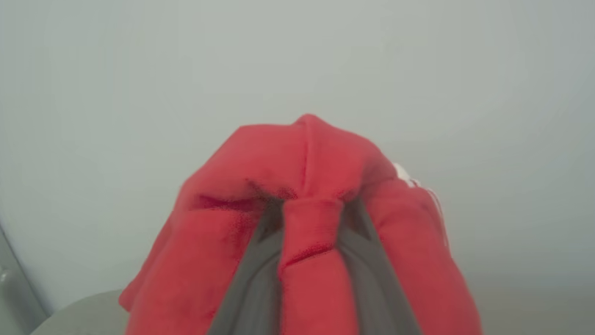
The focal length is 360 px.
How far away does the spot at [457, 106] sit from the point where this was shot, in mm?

around 449 mm

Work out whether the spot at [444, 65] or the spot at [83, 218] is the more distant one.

the spot at [83, 218]

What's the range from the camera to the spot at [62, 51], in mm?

around 502 mm

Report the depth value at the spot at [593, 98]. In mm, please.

around 418 mm

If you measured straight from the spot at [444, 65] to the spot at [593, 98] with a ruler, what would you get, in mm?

around 200 mm

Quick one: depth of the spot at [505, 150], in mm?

around 462 mm

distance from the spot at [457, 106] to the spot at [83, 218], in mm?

around 609 mm

